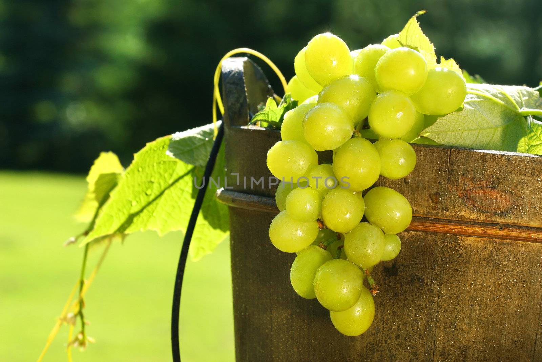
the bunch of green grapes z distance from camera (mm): 335
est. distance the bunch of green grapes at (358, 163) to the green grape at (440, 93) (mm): 51
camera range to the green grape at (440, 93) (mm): 351
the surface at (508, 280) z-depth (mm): 369
